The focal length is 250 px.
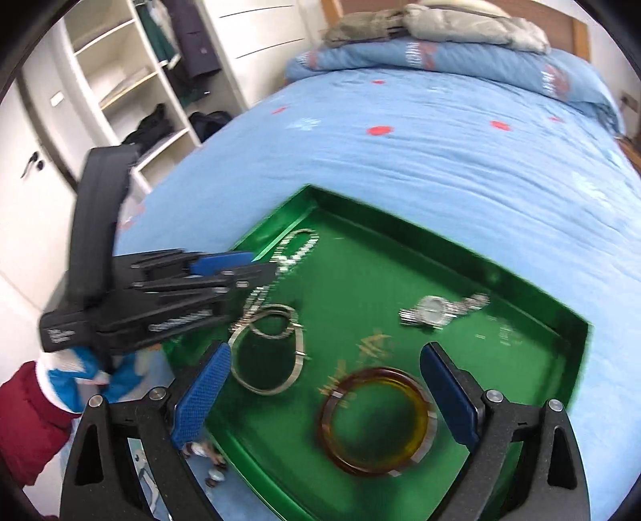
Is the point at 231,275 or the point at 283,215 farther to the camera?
the point at 283,215

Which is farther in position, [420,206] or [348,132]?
[348,132]

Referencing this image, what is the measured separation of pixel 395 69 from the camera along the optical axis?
69.4 cm

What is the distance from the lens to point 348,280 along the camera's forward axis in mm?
213

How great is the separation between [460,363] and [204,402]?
0.16m

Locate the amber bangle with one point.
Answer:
(374, 420)

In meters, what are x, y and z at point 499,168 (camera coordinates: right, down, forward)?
(0.239, -0.144, 0.256)

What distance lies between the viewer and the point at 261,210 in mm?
304

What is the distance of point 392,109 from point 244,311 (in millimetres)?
482

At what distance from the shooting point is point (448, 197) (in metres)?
0.24

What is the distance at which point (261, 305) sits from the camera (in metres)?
0.22

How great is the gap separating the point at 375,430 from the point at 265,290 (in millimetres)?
153

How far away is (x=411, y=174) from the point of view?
0.28 metres

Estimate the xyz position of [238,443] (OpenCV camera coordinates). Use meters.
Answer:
(-0.068, 0.131, 0.149)

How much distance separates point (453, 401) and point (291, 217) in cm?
22.8

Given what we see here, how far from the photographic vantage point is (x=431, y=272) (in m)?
0.20

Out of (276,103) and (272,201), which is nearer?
(272,201)

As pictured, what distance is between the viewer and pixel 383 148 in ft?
1.08
